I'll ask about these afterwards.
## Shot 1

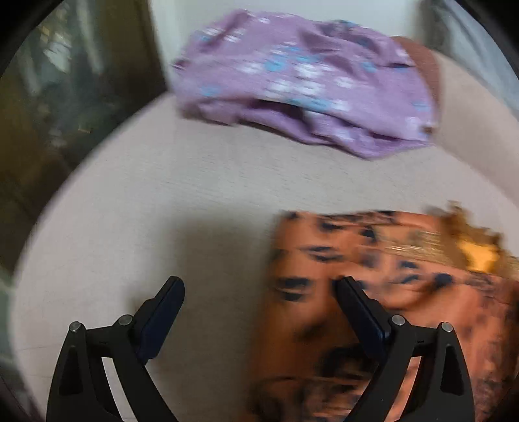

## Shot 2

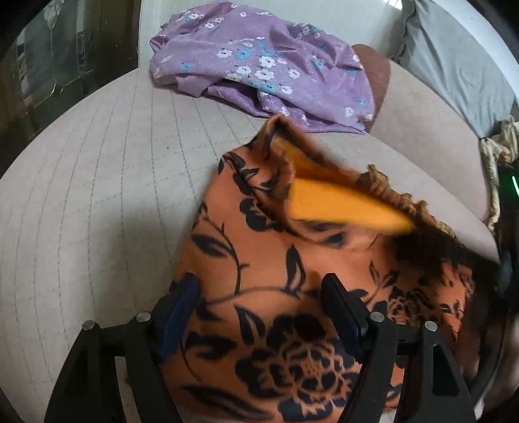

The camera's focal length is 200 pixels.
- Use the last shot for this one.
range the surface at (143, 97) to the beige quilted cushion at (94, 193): 9 inches.
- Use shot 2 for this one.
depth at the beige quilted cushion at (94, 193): 6 inches.
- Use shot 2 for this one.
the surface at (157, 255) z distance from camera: 5 inches.
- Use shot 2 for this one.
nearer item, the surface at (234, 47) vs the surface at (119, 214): The surface at (119, 214).
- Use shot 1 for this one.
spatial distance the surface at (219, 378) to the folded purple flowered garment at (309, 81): 11 inches.
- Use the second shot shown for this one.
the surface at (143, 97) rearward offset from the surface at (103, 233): 5 inches.
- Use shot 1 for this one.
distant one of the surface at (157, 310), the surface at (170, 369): The surface at (170, 369).
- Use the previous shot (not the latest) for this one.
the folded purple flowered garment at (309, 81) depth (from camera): 7 inches.
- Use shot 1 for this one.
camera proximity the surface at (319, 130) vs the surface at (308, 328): The surface at (308, 328).
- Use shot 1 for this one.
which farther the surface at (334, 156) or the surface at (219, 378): The surface at (334, 156).
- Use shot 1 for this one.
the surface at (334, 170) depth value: 8 inches.
